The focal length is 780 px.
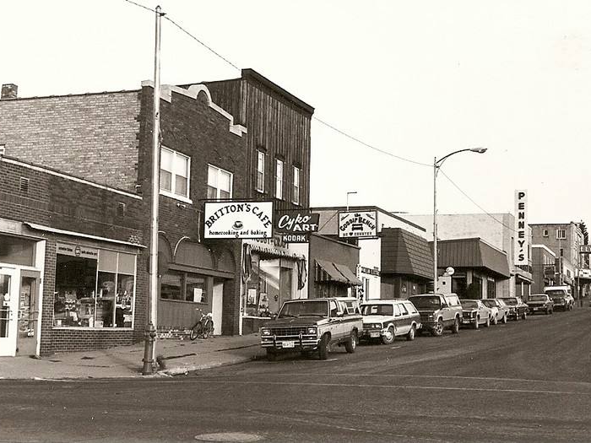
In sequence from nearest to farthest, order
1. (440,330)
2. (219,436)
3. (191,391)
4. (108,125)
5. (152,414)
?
(219,436) → (152,414) → (191,391) → (108,125) → (440,330)

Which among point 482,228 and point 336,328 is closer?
point 336,328

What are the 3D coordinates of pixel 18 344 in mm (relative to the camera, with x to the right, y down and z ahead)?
(-7153, 3179, 20117)

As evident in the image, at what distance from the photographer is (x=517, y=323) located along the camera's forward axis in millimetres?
41743

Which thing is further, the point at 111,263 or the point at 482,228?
the point at 482,228

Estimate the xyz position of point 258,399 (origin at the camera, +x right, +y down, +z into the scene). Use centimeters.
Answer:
(-58, 282, 1231)

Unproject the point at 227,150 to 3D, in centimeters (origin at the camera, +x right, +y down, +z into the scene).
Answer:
(-260, -271, 2976)

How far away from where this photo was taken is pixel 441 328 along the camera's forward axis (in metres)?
31.5

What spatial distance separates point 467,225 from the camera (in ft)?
246

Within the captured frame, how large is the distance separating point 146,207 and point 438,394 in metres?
14.3

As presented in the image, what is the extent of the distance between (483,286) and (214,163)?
144ft

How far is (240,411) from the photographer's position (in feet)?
36.2

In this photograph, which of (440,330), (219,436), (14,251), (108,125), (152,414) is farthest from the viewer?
(440,330)

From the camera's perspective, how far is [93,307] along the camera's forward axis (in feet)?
75.0

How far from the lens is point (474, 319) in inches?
1425

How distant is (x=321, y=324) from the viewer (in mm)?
20795

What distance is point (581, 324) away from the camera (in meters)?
38.2

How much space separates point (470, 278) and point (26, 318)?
4783cm

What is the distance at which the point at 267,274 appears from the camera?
32692 mm

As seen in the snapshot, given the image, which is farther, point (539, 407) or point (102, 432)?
point (539, 407)

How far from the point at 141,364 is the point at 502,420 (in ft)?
37.5

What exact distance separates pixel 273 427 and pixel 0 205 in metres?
12.3

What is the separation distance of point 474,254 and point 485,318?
78.4 feet
